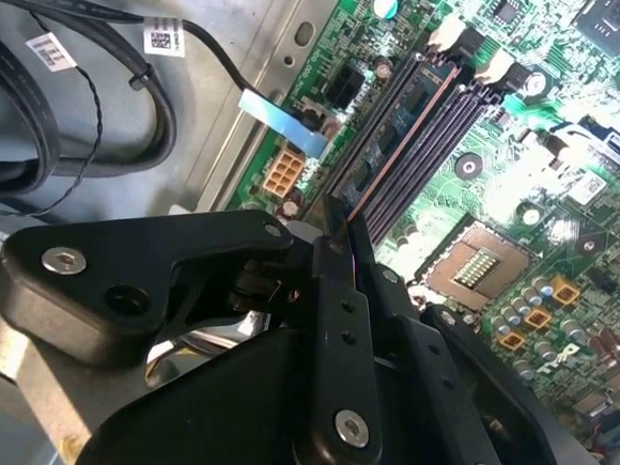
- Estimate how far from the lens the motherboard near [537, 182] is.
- 17.9 centimeters.
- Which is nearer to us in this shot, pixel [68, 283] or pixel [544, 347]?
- Pixel [68, 283].
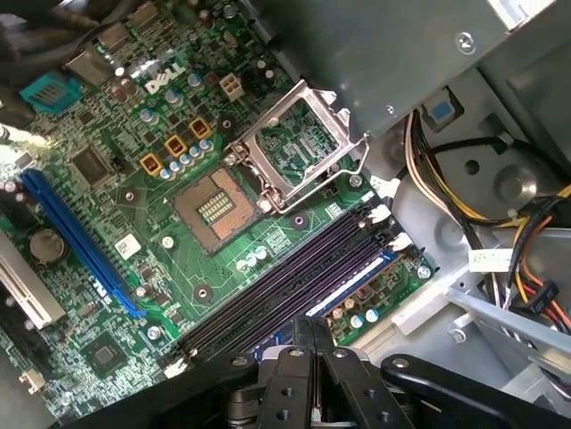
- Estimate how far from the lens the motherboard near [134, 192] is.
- 21.7 centimeters.
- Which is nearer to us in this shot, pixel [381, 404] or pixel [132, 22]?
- Pixel [381, 404].
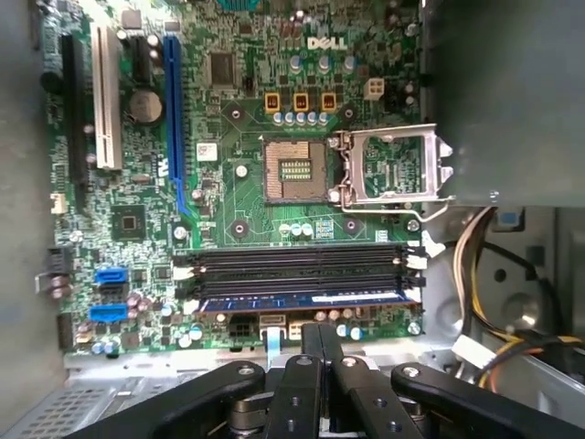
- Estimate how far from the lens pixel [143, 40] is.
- 22.1 centimeters.
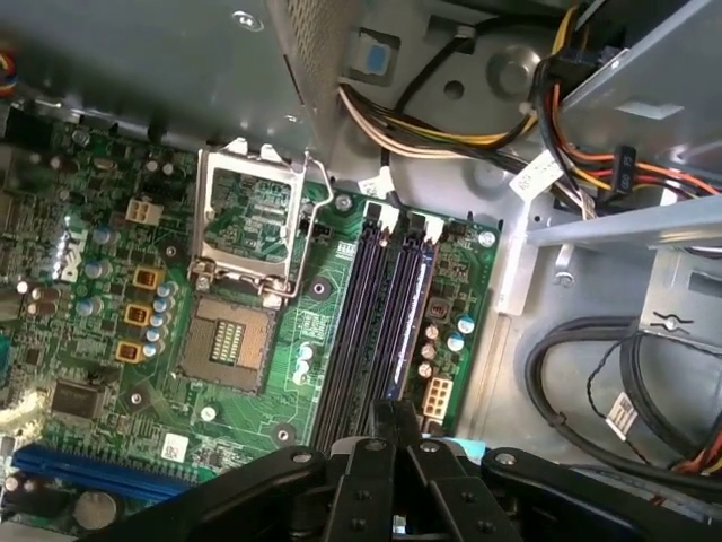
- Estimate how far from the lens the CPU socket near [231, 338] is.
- 21.8 centimeters.
